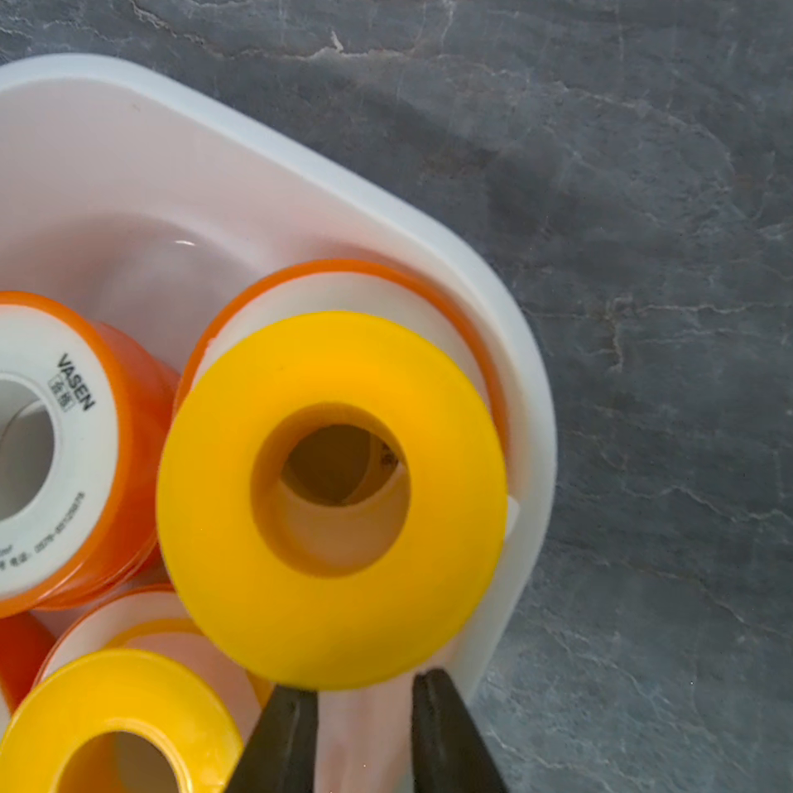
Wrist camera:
the yellow roll near (326,623) span across - 2.3 in
nearest pick (the yellow roll near (326,623), the white storage box) - the yellow roll
3D distance between the white storage box near (73,182) and the yellow roll near (326,623) - 5.3 in
